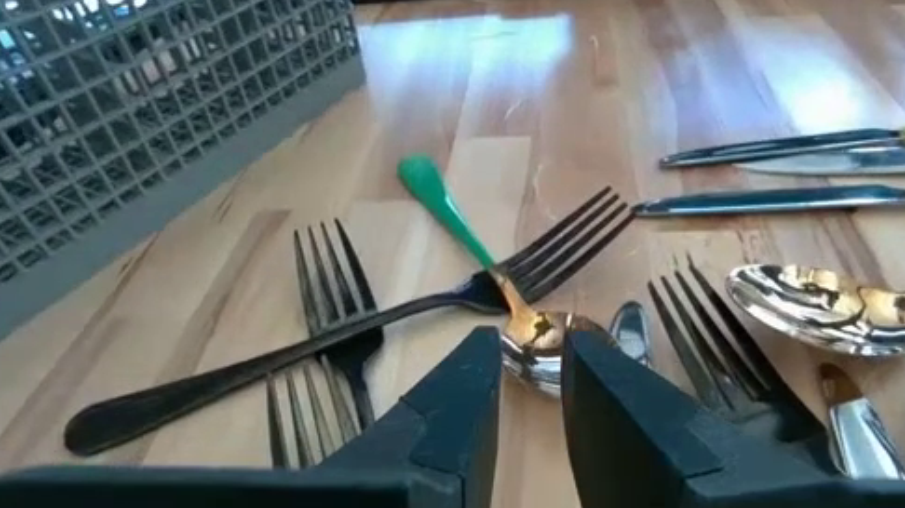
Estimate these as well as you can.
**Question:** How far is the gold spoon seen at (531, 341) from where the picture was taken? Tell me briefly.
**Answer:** Maybe 0.189 m.

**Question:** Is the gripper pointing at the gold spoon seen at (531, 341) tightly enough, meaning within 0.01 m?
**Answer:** No.

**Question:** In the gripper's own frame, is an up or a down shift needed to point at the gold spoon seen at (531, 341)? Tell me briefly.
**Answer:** Shift down.

